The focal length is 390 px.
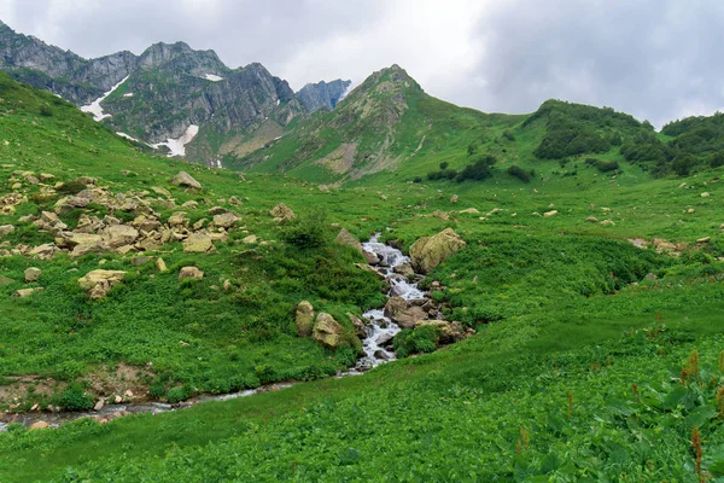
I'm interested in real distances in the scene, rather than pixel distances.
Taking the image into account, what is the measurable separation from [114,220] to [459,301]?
1476 inches

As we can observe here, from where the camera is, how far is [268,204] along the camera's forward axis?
70062mm

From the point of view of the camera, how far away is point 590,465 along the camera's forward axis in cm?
795

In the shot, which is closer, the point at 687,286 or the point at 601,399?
the point at 601,399

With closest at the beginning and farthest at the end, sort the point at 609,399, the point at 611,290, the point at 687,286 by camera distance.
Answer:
the point at 609,399 < the point at 687,286 < the point at 611,290

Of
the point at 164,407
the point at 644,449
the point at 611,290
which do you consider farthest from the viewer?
the point at 611,290

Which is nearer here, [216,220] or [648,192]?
[216,220]

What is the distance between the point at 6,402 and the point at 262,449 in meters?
17.2

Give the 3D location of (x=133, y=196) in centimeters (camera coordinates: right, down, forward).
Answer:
(-3004, -594, 5184)

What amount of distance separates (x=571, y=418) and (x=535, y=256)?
1314 inches

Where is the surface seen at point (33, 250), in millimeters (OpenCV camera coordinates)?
(-30226, 832, 36281)

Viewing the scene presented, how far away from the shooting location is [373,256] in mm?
48188

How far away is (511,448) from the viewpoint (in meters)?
10.9

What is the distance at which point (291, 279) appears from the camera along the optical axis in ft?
121

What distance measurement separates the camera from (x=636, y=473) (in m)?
7.32

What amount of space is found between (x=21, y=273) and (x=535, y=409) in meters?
39.3

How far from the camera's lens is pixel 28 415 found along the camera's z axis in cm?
2164

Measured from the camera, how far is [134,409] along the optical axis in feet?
75.8

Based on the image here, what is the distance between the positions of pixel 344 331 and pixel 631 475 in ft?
83.8

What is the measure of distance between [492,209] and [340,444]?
69.1 meters

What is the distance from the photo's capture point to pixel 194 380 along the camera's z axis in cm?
2522

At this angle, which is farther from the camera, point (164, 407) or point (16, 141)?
point (16, 141)

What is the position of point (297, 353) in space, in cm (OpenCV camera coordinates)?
(-477, 825, 2919)
